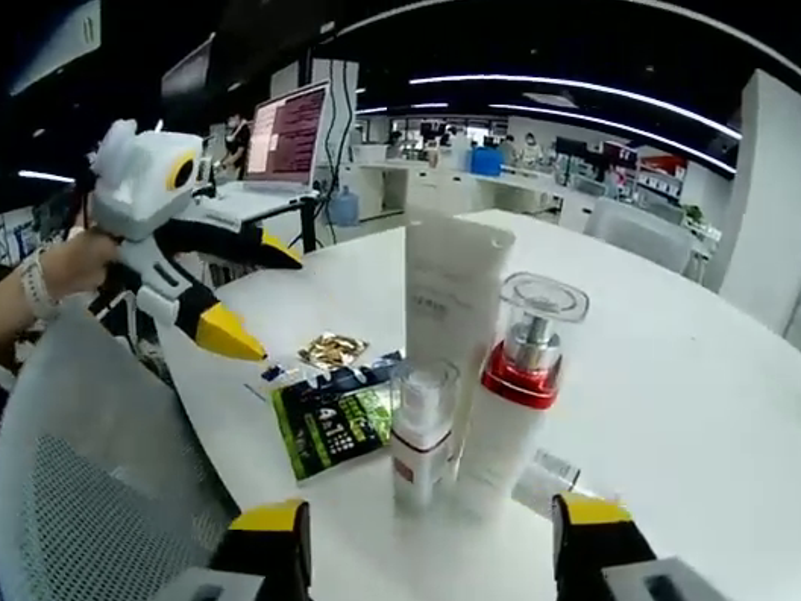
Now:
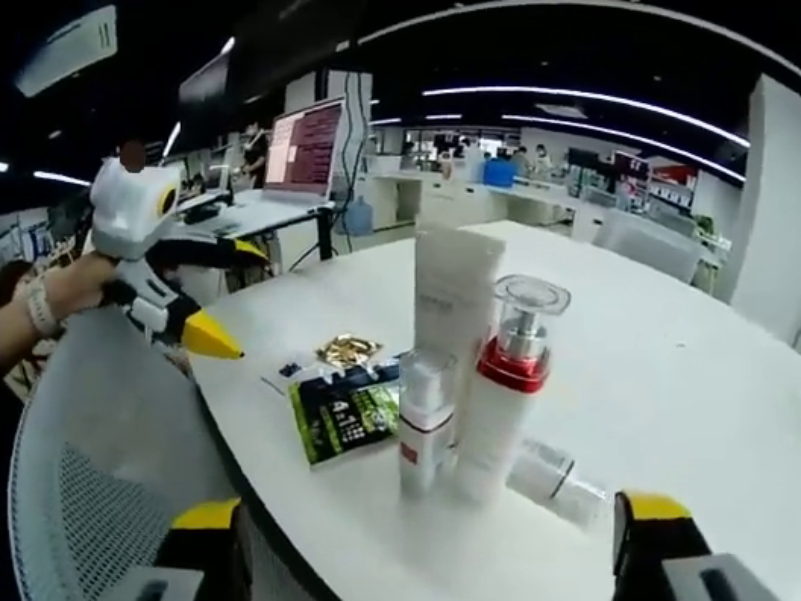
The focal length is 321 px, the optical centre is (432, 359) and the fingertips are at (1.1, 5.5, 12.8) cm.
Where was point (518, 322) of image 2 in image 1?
[528, 329]
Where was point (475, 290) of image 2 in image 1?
[474, 289]
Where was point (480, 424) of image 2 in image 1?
[483, 439]
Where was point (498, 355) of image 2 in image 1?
[504, 365]
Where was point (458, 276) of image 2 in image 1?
[456, 274]
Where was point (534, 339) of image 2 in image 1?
[547, 348]
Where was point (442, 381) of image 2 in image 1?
[441, 397]
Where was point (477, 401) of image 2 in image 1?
[479, 413]
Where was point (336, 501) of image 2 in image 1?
[325, 518]
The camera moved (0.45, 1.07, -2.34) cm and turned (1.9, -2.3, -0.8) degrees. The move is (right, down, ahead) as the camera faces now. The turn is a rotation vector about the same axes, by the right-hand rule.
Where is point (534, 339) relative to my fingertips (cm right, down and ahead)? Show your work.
In image 1: (547, 348)
Lens distortion: small
Corrected for the turn = (547, 348) rotated by (-1.9, 2.3, 0.8) degrees = (562, 360)
Disparity in x = 562 - 534 = 28 px
Pixels from centre = 562 - 432 = 130 px
Depth = (focal length * move right - pixels from centre * move ahead) / disparity = (321 * 0.45 - 130 * (-2.34)) / 28 = (144.45 - (-304.2)) / 28 = 448.65 / 28 = 16.0 cm
Right of the camera ~ 5.3 cm
Down from the camera ~ -1.0 cm
Offset = (right, down, depth) - fingertips = (5.3, -1.0, 16.0) - (1.1, 5.5, 12.8) = (4.2, -6.5, 3.2) cm
Would the fingertips close on that exact spot? no
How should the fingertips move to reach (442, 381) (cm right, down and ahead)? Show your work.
In image 1: (441, 397)
Lens distortion: small
Corrected for the turn = (441, 397) rotated by (-1.9, 2.3, 0.8) degrees = (453, 408)
Disparity in y = 408 - 381 = 27 px
Pixels from centre = 408 - 359 = 49 px
Depth = (focal length * move down - pixels from centre * move ahead) / disparity = (321 * 1.07 - 49 * (-2.34)) / 27 = (343.47 - (-114.66)) / 27 = 458.13 / 27 = 17.0 cm
Right of the camera = (x - centre x) * depth / focal length = (442 - 432) * 17.0 / 321 = 0.5 cm
Down from the camera = (y - centre y) * depth / focal length = (381 - 359) * 17.0 / 321 = 1.2 cm
Offset = (right, down, depth) - fingertips = (0.5, 1.2, 17.0) - (1.1, 5.5, 12.8) = (-0.6, -4.3, 4.2) cm
Would the fingertips close on that exact spot? no
